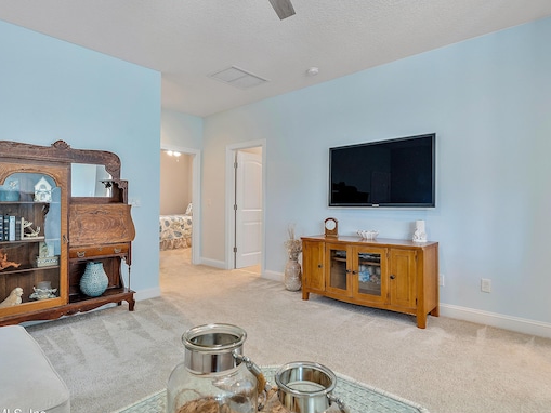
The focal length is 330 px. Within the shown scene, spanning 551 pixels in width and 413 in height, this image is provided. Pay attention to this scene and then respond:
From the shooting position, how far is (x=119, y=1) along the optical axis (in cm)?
250

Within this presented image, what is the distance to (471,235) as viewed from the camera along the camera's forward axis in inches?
120

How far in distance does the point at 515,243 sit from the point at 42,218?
13.6ft

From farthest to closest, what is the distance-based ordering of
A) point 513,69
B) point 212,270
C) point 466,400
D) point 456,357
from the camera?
1. point 212,270
2. point 513,69
3. point 456,357
4. point 466,400

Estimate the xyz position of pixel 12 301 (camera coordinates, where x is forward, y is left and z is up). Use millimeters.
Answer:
(2711, 2169, -780)

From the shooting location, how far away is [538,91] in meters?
2.73

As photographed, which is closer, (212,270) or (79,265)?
(79,265)

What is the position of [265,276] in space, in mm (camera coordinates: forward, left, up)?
(4761, 142, -1009)

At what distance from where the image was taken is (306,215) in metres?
4.33

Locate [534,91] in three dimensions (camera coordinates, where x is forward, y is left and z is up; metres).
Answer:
(2.75, -2.17, 0.97)

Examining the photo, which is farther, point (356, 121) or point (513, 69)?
point (356, 121)

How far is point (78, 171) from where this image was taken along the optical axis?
3203 millimetres

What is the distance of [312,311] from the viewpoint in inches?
131

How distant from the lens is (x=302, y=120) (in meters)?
4.40

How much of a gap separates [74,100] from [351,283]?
3310mm

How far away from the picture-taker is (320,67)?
369 cm

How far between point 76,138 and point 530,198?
4.18 meters

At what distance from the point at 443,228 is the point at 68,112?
151 inches

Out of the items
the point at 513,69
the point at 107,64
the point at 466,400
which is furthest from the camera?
the point at 107,64

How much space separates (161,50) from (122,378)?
9.60 ft

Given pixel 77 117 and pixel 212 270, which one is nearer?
pixel 77 117

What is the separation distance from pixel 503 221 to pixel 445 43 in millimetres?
1752

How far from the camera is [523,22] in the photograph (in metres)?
2.77
